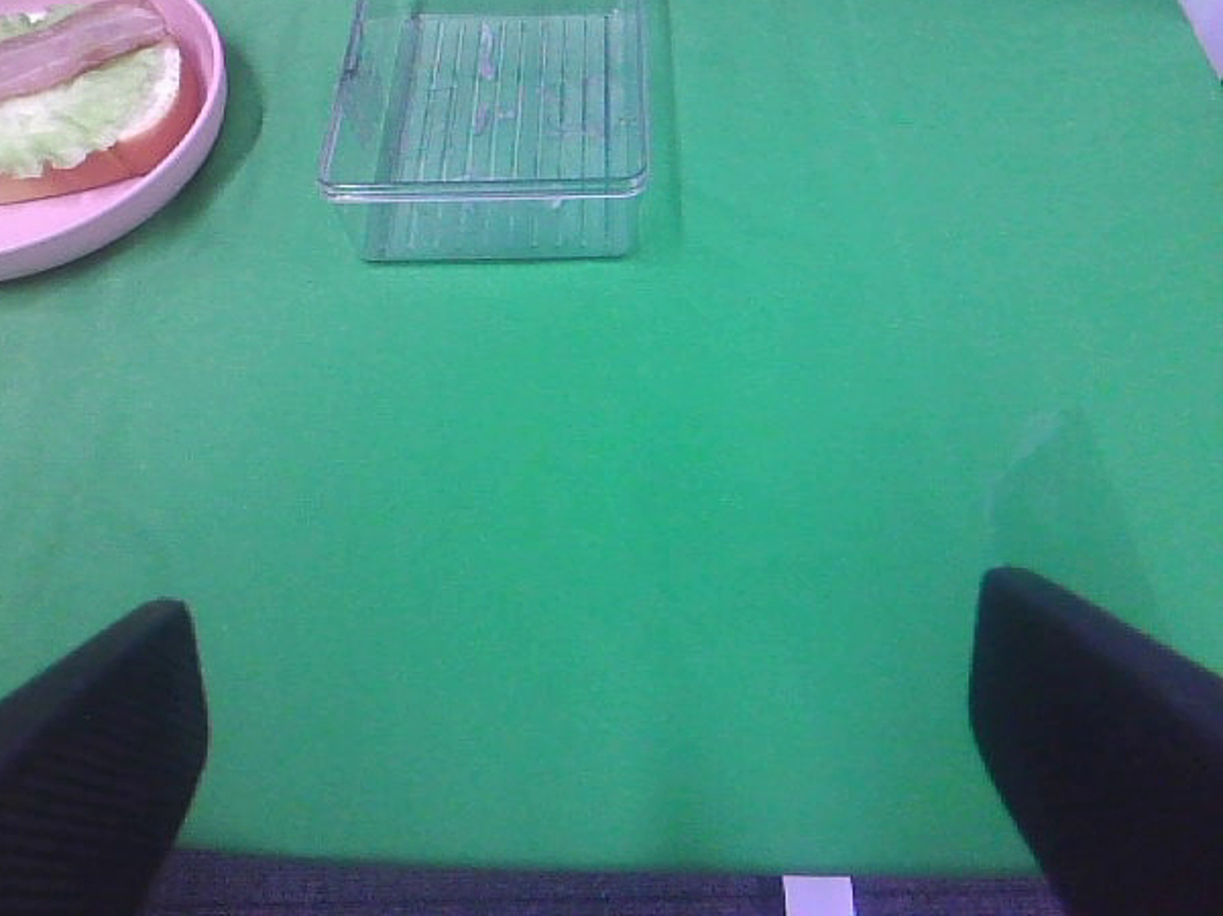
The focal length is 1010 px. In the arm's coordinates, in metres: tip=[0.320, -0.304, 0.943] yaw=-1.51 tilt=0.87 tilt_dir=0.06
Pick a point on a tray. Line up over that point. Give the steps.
Tray: pixel (491, 123)
Spot straight below the gripper: (552, 839)
Error right in the picture ~ -0.028 m
Error up in the picture ~ 0.313 m
Picture right, in the arm's axes = (cos(yaw), sin(yaw)) = (cos(-1.51), sin(-1.51)) = (0.061, -0.998)
Picture up, in the arm's axes = (-sin(yaw), cos(yaw)) = (0.998, 0.061)
Move = error right * picture right + error up * picture up = -0.028 * (0.061, -0.998) + 0.313 * (0.998, 0.061) = (0.311, 0.047) m
New position = tip + move = (0.320, -0.304) + (0.311, 0.047) = (0.631, -0.257) m
Length of the move = sqrt(0.311**2 + 0.047**2) = 0.315 m
Lined up before the move (within 0.02 m)? 0.315 >= 0.02, so no
